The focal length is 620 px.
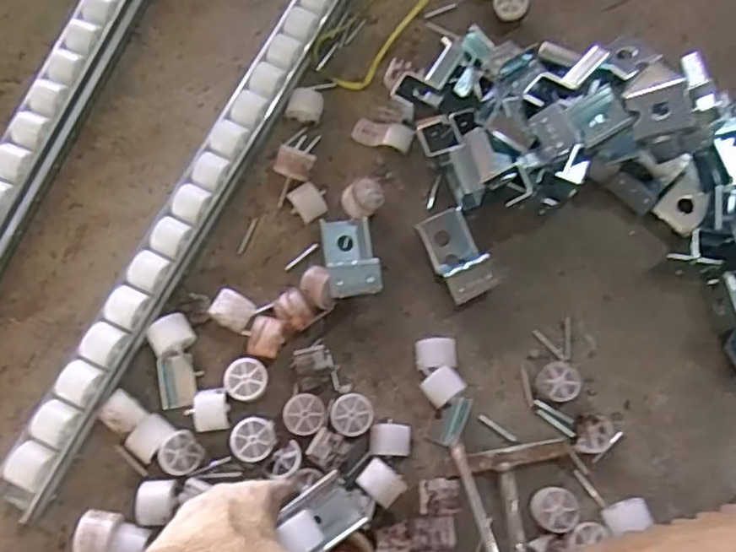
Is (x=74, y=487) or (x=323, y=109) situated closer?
(x=74, y=487)

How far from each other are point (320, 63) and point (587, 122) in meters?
0.27

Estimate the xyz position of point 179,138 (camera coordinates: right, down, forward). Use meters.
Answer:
(-0.188, -0.137, 0.622)

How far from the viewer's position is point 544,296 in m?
0.59

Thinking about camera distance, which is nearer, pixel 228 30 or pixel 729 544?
pixel 729 544

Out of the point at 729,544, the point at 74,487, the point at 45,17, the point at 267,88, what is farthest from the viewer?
the point at 45,17

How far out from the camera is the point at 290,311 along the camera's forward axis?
53.8cm

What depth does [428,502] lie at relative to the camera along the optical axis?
0.50m

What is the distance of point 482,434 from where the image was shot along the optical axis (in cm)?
54.2

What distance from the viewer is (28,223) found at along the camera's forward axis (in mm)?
582

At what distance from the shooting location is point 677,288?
0.59m

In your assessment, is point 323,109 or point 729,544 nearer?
point 729,544

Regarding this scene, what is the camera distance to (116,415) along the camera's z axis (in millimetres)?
513

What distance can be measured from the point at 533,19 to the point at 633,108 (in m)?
0.18

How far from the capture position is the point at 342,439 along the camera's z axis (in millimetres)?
523

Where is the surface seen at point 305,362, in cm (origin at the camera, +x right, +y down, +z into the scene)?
(-5.4, 7.5, 54.2)

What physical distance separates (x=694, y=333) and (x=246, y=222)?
43.3cm

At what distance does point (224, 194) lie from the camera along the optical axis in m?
0.58

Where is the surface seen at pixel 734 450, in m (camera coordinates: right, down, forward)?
(0.322, 0.153, 0.547)

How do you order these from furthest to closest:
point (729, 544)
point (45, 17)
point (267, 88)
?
1. point (45, 17)
2. point (267, 88)
3. point (729, 544)

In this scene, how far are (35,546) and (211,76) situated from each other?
46.1cm

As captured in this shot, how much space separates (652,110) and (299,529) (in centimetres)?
44.9

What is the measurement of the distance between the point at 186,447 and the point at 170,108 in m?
0.34
